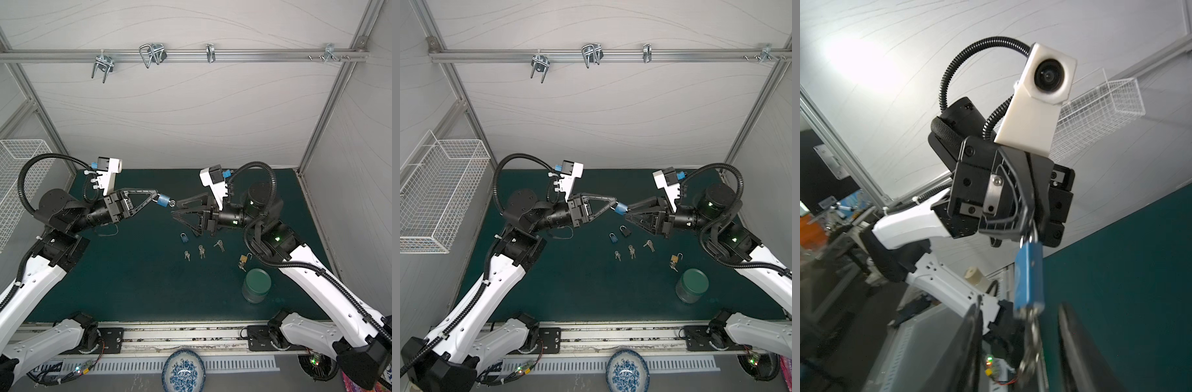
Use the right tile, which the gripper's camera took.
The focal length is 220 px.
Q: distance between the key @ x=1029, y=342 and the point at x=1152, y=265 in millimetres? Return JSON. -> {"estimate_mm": 599}
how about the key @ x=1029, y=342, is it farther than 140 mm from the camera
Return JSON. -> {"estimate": false}
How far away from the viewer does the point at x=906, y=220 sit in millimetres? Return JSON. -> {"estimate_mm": 379}
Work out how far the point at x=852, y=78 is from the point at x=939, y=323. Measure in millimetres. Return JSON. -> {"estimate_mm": 746}
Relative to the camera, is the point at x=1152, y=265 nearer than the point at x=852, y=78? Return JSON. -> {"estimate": true}
